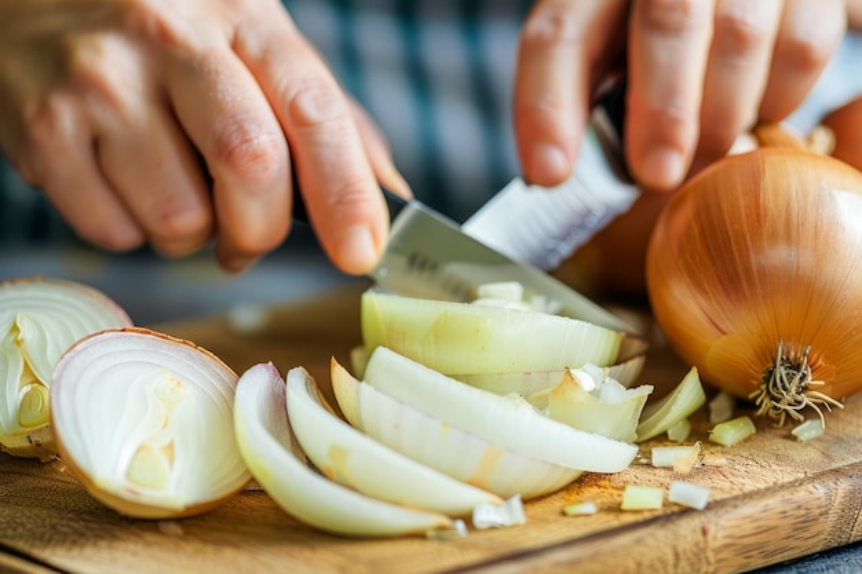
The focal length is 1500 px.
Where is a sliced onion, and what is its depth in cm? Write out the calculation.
Location: (493, 416)
Opposite edges: (366, 366), (625, 465)
Span in the image = sqrt((625 - 366)**2 + (465 - 366)**2) = 277 px
Actual span ~ 7.6 cm
Distance = focal length * actual span / span in the image = 1500 * 7.6 / 277 = 41.2 cm
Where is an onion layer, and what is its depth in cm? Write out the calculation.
Location: (295, 471)
Opposite edges: (237, 402), (400, 534)
Span in the image = sqrt((400 - 237)**2 + (534 - 402)**2) = 210 px
Actual span ~ 5.5 cm
Distance = focal length * actual span / span in the image = 1500 * 5.5 / 210 = 39.3 cm
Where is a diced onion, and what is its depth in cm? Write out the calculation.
Location: (499, 514)
Opposite edges: (472, 519), (523, 511)
Span in the image = sqrt((523 - 472)**2 + (519 - 511)**2) = 52 px
Actual span ~ 1.4 cm
Distance = focal length * actual span / span in the image = 1500 * 1.4 / 52 = 40.4 cm
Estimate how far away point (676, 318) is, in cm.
47.9
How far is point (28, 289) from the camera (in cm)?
48.3
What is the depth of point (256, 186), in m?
0.494
